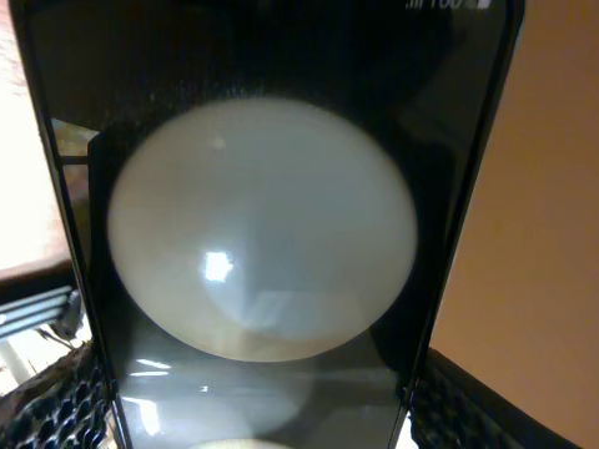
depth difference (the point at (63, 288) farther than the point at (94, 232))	29.9 centimeters
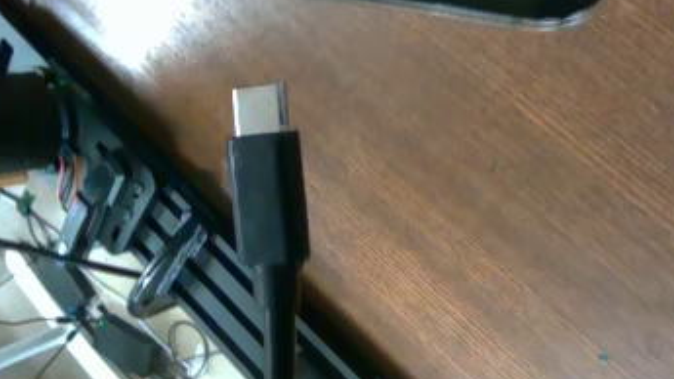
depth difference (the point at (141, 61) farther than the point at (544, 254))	9.7 centimeters
